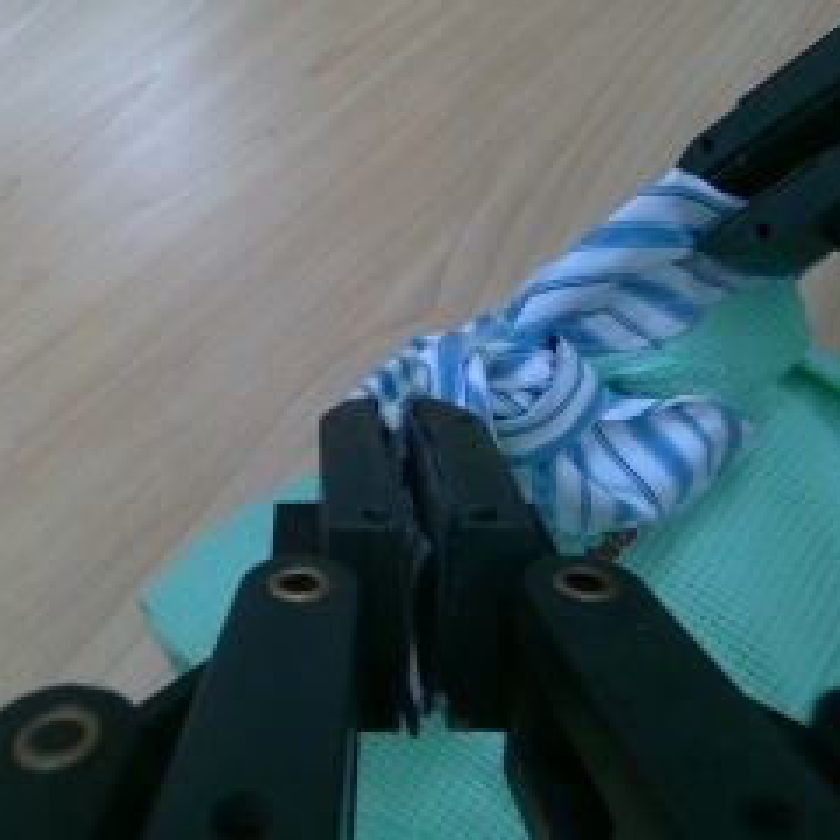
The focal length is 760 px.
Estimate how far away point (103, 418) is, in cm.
22.3
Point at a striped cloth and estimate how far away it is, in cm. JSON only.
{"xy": [617, 456], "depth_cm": 13.9}
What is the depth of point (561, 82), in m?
0.285
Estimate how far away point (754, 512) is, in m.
0.191
